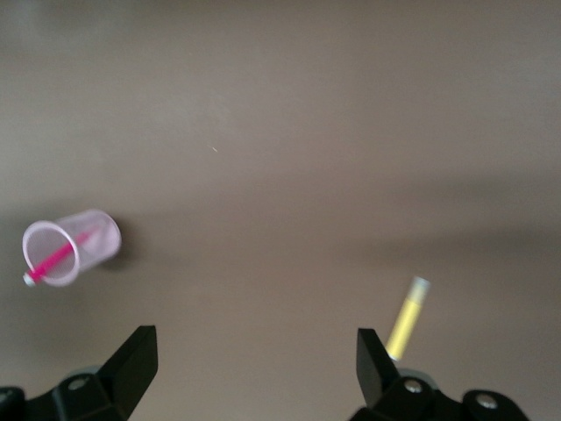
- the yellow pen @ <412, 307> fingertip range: 15.4 inches
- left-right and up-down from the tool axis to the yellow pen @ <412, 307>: right 7.9 inches, down 4.6 inches
